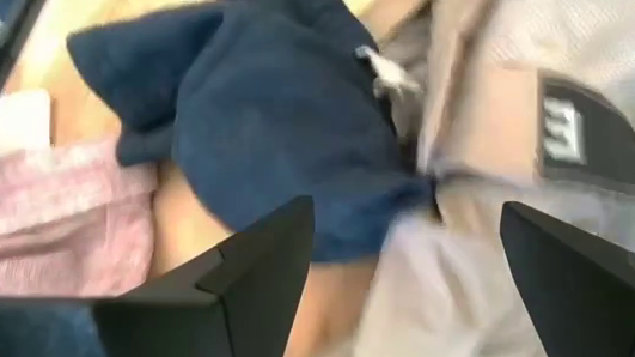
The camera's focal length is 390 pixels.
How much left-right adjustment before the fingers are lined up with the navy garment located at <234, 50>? Centering the tool tip on the navy garment located at <234, 50> calls for a sideways translation of 79 mm to the left.
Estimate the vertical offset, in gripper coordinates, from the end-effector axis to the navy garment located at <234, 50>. The up/down offset of the navy garment located at <234, 50> from the tool axis, in the tool frame, is 39 mm up.
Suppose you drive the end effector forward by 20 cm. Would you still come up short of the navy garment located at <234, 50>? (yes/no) no
